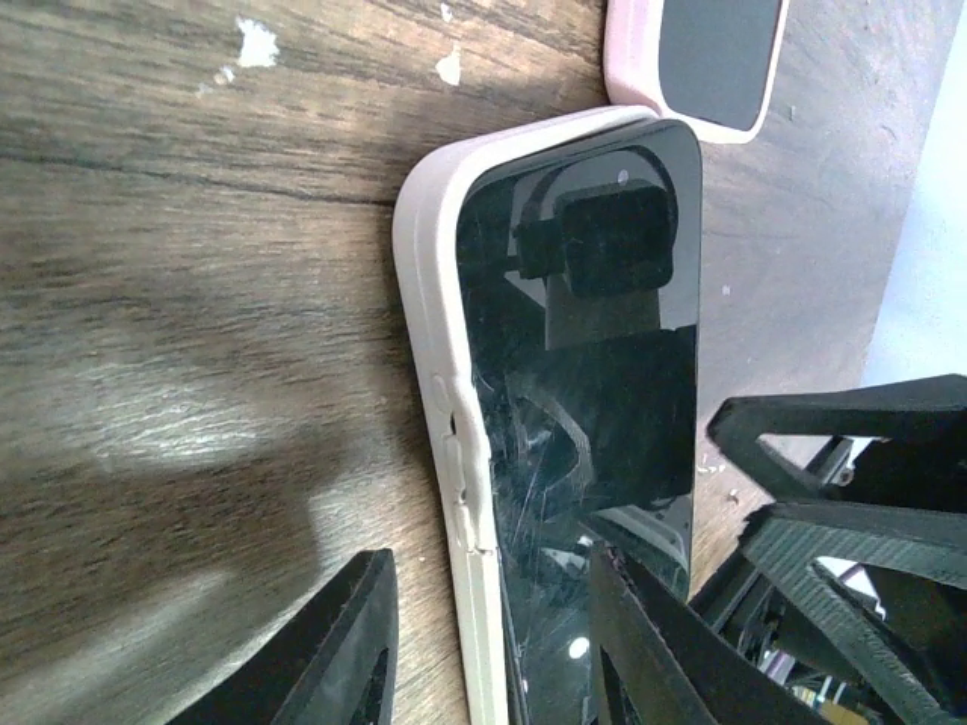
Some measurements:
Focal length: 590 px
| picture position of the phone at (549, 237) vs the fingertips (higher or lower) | higher |
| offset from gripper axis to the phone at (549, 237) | 0.9 cm right and 4.9 cm up |
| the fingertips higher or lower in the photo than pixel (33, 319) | lower |
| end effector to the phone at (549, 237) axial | 2.8 cm |
